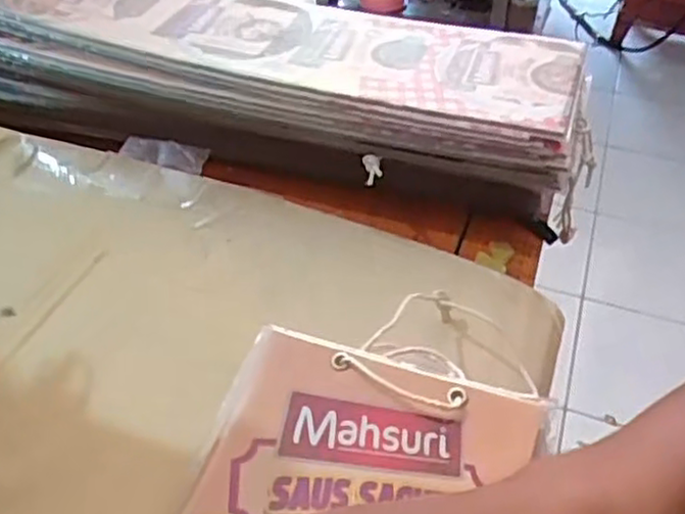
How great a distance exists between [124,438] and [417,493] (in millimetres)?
156

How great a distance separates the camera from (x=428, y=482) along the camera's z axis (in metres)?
0.288

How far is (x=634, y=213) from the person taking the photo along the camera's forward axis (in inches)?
70.94

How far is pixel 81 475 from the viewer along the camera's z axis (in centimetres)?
34.8

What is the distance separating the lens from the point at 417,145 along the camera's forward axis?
45.3 centimetres

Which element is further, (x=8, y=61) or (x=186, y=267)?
(x=8, y=61)

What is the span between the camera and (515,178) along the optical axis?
44.7cm

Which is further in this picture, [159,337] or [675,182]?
[675,182]

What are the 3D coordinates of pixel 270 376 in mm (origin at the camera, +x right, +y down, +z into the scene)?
(-32, 53, 324)

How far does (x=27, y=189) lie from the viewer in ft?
1.628

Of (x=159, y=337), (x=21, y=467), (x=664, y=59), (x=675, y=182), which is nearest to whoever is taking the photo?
(x=21, y=467)

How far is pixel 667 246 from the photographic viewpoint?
175.0 cm

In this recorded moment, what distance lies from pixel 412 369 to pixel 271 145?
23.7 cm

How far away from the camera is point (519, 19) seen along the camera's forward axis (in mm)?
2484

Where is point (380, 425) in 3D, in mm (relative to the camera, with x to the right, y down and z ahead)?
(15, 69, 304)

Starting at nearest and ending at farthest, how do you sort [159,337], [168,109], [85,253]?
[159,337]
[85,253]
[168,109]

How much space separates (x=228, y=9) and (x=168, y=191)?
0.169 m

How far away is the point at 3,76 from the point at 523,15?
2.241m

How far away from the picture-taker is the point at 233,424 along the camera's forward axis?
1.024 feet

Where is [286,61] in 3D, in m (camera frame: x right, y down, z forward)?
(-0.038, -0.134, 0.492)

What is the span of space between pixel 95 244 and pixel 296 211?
5.12 inches

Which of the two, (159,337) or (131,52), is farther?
(131,52)

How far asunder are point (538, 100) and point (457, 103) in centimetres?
5.2
